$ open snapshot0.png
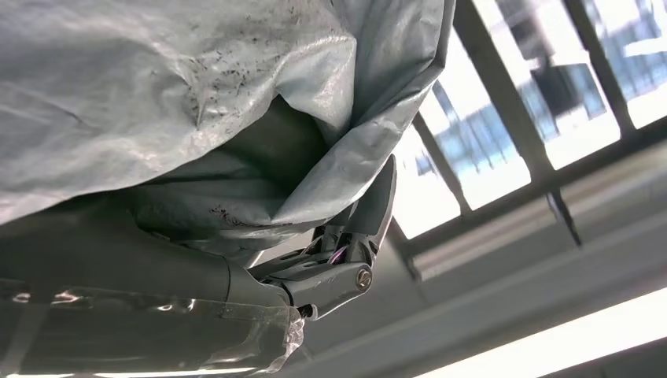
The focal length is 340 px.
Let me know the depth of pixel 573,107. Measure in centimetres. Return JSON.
{"answer_cm": 209}

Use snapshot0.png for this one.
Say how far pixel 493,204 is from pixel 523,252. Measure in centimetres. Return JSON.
{"answer_cm": 40}

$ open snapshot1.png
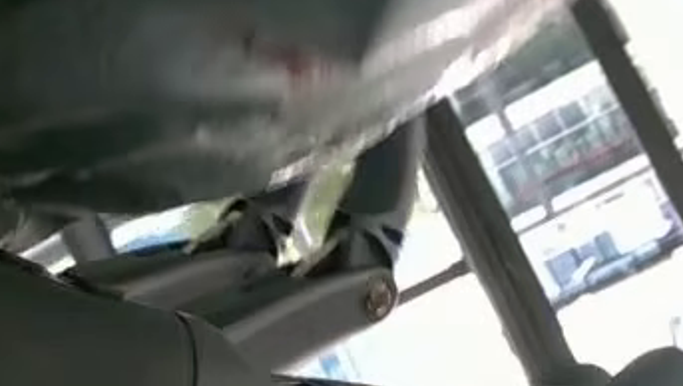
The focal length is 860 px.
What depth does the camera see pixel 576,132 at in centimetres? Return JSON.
{"answer_cm": 234}

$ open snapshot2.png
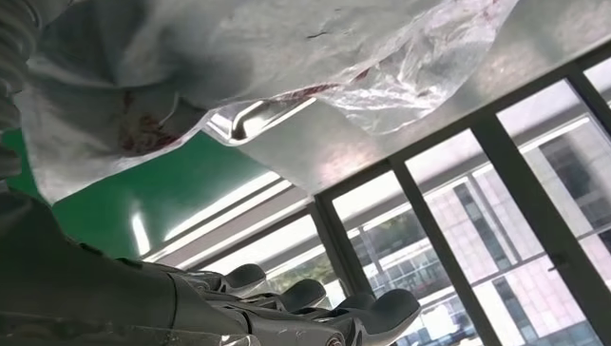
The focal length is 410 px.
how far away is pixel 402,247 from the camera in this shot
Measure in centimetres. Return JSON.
{"answer_cm": 241}

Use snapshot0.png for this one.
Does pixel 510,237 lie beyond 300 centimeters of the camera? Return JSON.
{"answer": false}

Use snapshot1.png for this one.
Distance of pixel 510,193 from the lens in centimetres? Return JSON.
{"answer_cm": 242}

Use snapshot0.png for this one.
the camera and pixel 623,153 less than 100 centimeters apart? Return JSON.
{"answer": false}

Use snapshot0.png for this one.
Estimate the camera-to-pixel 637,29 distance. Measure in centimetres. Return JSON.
{"answer_cm": 192}

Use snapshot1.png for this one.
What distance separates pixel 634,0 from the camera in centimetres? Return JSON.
{"answer_cm": 225}

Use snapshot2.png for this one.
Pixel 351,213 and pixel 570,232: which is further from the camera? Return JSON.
{"answer": "pixel 351,213"}

